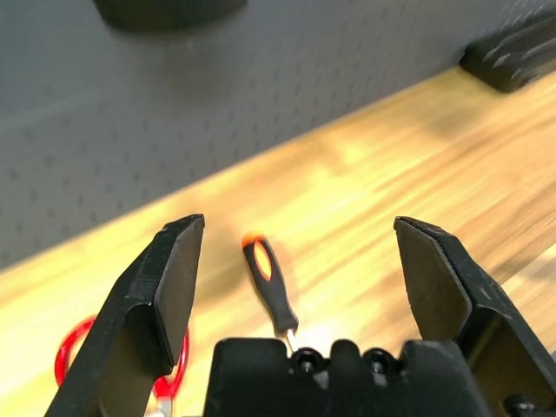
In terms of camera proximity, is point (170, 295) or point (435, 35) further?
point (435, 35)

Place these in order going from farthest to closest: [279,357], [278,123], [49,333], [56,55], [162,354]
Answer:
[278,123] → [49,333] → [56,55] → [162,354] → [279,357]

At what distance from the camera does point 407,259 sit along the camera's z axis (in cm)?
11.6

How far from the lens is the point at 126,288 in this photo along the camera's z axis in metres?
0.08

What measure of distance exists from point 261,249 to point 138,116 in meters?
0.14

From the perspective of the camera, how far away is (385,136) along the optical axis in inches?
15.10

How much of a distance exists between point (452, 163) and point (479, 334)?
0.32 meters

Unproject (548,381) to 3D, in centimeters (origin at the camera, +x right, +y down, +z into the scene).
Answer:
(4.9, 3.1, 6.2)

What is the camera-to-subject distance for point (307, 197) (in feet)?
1.11

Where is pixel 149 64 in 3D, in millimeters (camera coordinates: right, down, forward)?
(-87, -99, 235)

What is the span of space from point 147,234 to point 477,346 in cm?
28.8

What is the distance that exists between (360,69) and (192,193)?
21.2 cm

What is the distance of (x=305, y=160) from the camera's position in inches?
14.37

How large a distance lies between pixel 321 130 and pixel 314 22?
0.12m

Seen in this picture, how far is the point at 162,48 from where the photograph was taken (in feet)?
0.76

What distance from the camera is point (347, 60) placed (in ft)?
1.09

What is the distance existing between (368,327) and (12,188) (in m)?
0.28

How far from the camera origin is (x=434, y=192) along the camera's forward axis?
33.6 cm

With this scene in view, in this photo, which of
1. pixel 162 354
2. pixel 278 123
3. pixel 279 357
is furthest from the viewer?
pixel 278 123

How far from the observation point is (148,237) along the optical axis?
314mm

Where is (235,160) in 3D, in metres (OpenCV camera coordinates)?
(-0.041, -0.049, 0.346)

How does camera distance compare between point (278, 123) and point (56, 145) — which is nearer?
point (56, 145)

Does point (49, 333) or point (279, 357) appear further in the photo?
point (49, 333)
